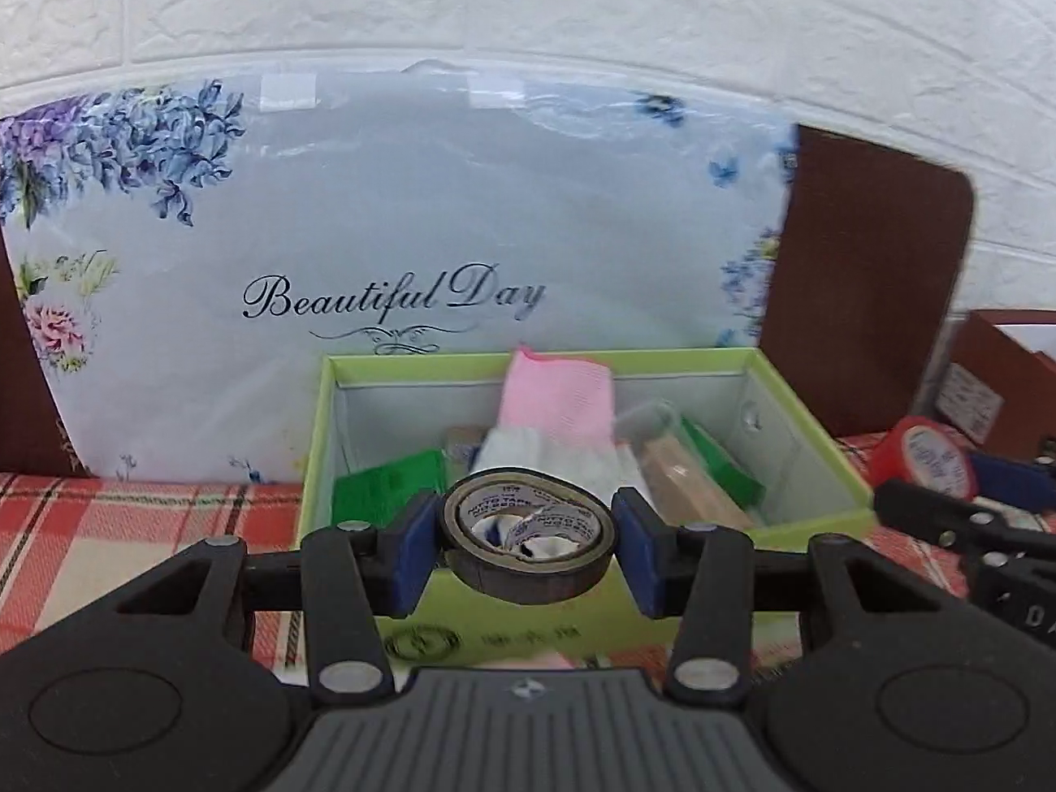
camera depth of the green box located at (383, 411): 36.4 cm.
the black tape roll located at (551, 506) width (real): 4.0 cm.
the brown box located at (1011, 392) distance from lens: 40.7 cm.
